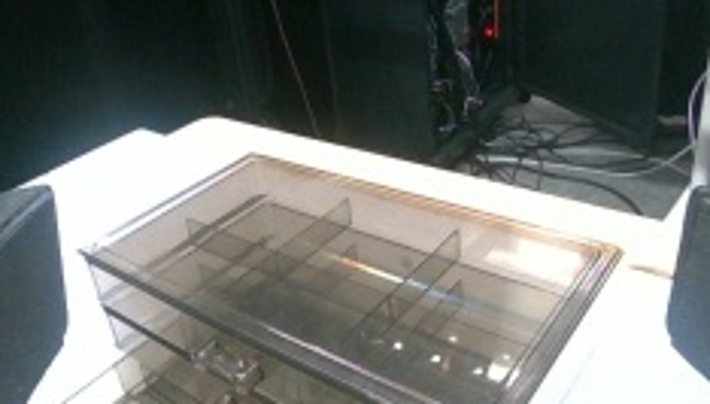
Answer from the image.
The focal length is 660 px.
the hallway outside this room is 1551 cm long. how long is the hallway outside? 1551 cm
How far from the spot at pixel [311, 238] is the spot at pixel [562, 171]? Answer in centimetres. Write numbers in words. one hundred seventy-two centimetres
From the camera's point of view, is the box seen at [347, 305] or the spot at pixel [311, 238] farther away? the spot at pixel [311, 238]
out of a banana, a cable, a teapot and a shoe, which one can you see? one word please cable
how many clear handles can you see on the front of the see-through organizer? there's one clear handle on the front.
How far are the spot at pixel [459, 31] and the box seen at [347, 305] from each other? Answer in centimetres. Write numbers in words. one hundred eighty-four centimetres
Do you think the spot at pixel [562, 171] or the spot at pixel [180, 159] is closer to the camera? the spot at pixel [180, 159]
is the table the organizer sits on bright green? no, the table is white.
